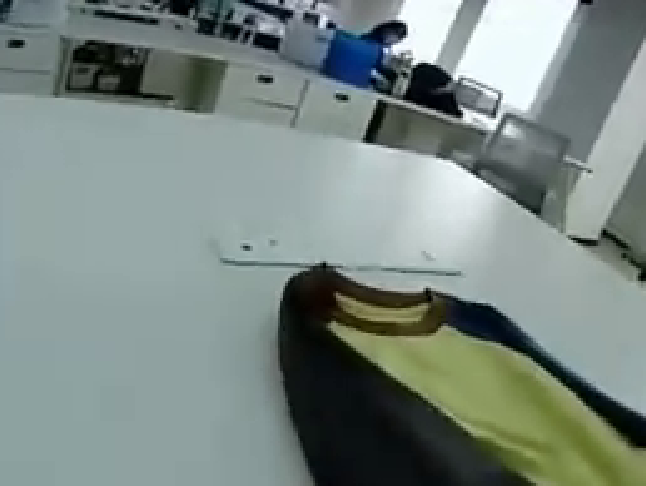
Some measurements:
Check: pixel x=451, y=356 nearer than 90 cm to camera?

Yep.

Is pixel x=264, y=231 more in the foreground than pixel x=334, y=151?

Yep.

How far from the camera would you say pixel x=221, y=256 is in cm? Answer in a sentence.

Seen from the camera, pixel x=221, y=256 lies at a depth of 47.9 cm.

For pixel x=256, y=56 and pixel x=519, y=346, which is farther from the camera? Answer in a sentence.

In terms of distance to the camera, between pixel x=256, y=56 and pixel x=519, y=346 the larger belongs to pixel x=256, y=56.

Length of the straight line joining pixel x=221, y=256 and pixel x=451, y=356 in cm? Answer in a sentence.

In the real scene, pixel x=221, y=256 and pixel x=451, y=356 are separated by 22.4 cm, point to point.

